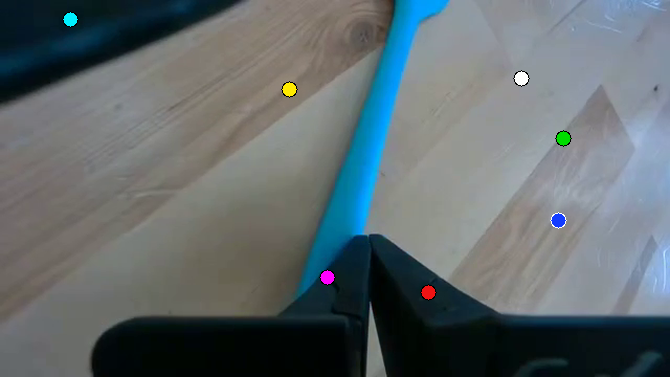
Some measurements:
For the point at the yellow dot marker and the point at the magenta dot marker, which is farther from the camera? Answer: The point at the yellow dot marker.
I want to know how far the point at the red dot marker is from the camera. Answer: Roughly 6.7 cm.
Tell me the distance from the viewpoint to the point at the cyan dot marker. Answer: 8.9 cm or so.
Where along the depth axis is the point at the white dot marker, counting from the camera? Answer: The depth is 15.9 cm.
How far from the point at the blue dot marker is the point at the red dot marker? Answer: The distance is about 13.3 cm.
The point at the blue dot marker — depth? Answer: 16.4 cm.
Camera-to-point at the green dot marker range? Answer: It's roughly 17.0 cm from the lens.
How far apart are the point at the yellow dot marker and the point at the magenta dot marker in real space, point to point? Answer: ~6.7 cm
